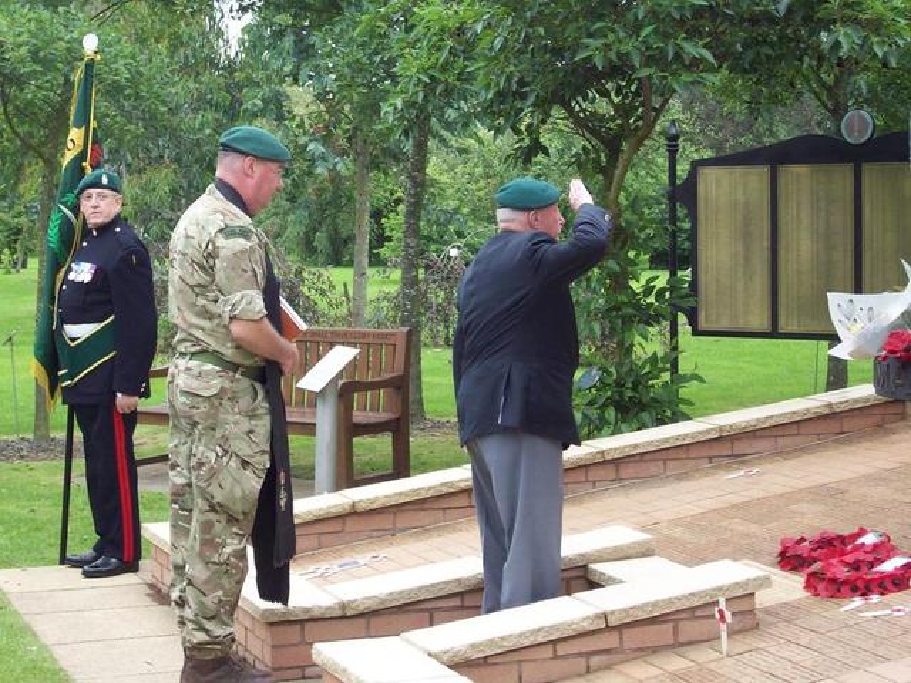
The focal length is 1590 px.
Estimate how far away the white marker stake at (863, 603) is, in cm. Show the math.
Opposite edges: (840, 609), (881, 597)
Actual span ≈ 17.3 cm
Apparent span = √((881 − 840)² + (609 − 597)²) = 43 px
Distance = focal length × actual span ÷ apparent span = 1590 × 17.3 ÷ 43 = 639.7 cm
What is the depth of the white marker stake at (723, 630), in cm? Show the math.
Opposite edges: (718, 598), (727, 655)
Actual span ≈ 20.7 cm
Apparent span = √((727 − 718)² + (655 − 598)²) = 58 px
Distance = focal length × actual span ÷ apparent span = 1590 × 20.7 ÷ 58 = 567.5 cm
